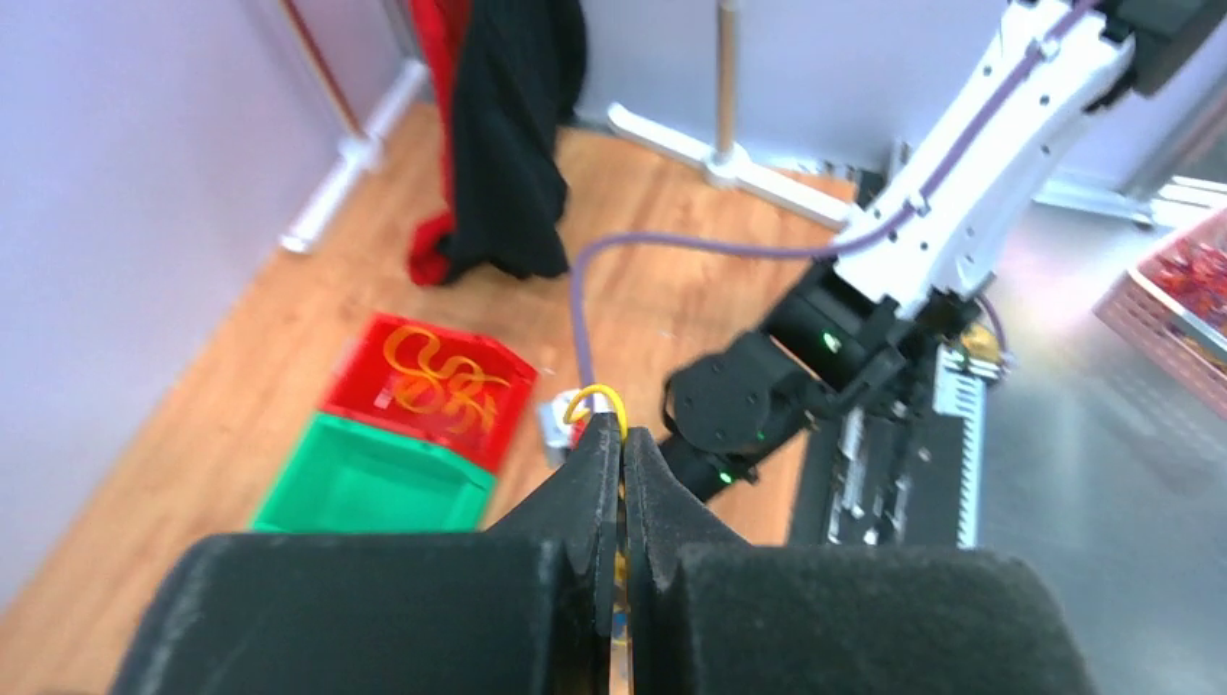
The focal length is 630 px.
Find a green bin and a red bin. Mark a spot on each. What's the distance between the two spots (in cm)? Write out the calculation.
Green bin: at (368, 481), depth ~ 64.7 cm
Red bin: at (431, 384), depth ~ 67.0 cm
Offset across the image ~ 11.6 cm
Depth offset = 67.0 - 64.7 = 2.3 cm
Total distance = sqrt(offset across the image**2 + depth offset**2) = sqrt(11.6**2 + 2.3**2) = 11.8 cm
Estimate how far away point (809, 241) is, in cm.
77.2
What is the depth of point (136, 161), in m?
0.618
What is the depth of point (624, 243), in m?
0.786
